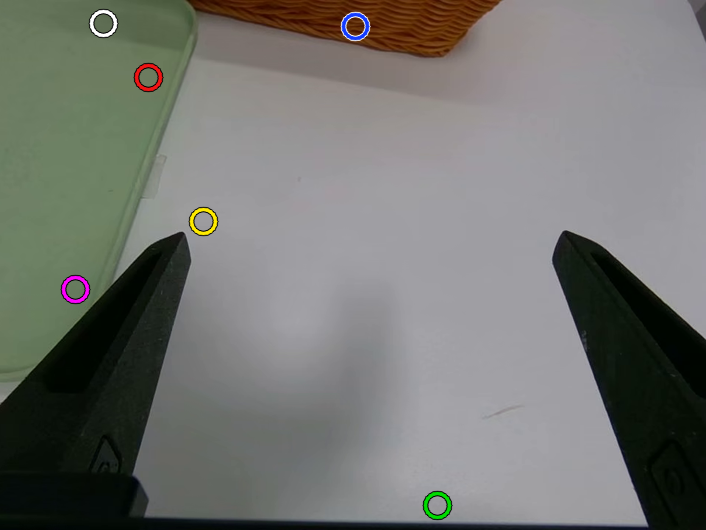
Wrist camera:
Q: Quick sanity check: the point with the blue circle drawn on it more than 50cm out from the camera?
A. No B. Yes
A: A. No
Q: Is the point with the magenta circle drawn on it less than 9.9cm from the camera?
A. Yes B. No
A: B. No
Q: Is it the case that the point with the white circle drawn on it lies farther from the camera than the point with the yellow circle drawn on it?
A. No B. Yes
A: B. Yes
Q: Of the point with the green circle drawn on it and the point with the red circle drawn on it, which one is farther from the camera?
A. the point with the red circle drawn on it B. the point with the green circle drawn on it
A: A. the point with the red circle drawn on it
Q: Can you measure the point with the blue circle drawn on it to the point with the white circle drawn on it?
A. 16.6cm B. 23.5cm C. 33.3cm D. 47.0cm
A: A. 16.6cm
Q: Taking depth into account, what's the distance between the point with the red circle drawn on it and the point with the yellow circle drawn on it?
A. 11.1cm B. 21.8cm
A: A. 11.1cm
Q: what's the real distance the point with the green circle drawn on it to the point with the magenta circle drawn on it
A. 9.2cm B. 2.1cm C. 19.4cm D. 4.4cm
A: C. 19.4cm
